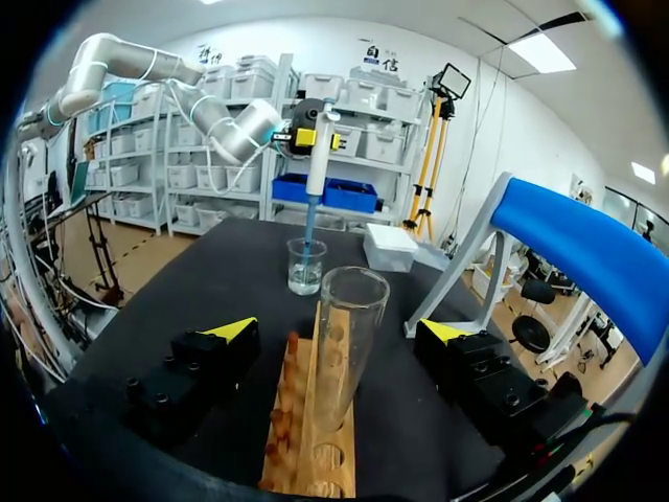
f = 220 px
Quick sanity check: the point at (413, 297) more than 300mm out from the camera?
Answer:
yep
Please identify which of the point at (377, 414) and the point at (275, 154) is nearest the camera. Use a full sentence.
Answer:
Between the point at (377, 414) and the point at (275, 154), the one more in the foreground is the point at (377, 414).
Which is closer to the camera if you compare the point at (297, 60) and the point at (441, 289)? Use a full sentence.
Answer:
Comparing the point at (297, 60) and the point at (441, 289), the smaller distance from the camera belongs to the point at (441, 289).
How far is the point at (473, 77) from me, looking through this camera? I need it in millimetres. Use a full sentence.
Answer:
The image puts the point at (473, 77) at a depth of 1648mm.
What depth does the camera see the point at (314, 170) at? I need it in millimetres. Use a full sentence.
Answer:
From the lens, the point at (314, 170) is about 298mm away.
